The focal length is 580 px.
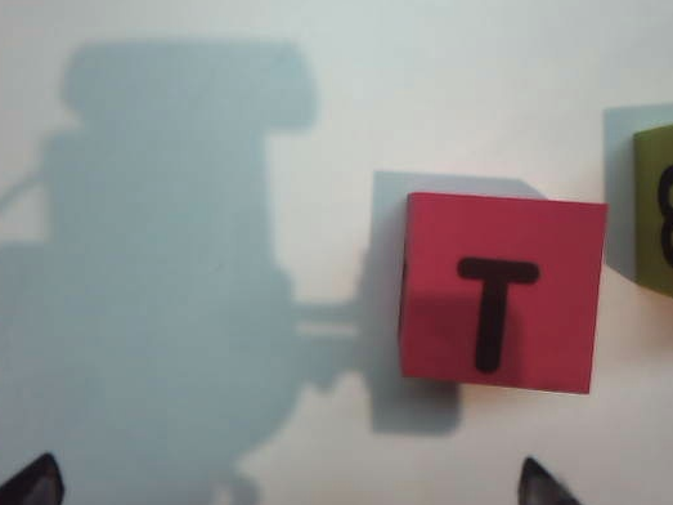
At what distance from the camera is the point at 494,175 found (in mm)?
202

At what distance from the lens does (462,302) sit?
15.3 cm

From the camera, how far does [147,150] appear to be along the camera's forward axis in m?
0.21

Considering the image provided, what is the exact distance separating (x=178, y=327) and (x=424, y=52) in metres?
0.13

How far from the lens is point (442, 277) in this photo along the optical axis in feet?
0.50

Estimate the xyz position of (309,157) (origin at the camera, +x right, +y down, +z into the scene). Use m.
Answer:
(-0.010, -0.034, 0.207)

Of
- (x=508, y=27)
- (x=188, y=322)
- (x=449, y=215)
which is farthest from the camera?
(x=188, y=322)

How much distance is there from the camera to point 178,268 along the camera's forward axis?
215 millimetres

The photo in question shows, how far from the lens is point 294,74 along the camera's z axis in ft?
0.67

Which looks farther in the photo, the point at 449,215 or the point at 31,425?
the point at 31,425

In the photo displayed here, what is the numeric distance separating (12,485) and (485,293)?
11.1 cm

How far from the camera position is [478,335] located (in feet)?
0.50

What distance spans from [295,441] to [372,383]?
0.119 feet

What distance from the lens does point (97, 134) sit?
0.700ft

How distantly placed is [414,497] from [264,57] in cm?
16.7

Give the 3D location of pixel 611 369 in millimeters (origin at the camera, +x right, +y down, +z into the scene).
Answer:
(96, 41, 204)

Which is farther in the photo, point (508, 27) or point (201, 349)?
point (201, 349)

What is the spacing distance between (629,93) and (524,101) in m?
0.03

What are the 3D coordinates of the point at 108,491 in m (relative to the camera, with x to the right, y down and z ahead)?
(-0.087, 0.091, 0.226)

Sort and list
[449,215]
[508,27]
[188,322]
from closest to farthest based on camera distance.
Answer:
[449,215] < [508,27] < [188,322]

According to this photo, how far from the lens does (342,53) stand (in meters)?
0.20

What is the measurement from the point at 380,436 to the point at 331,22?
5.83 inches

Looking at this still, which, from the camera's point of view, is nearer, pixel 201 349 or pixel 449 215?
pixel 449 215
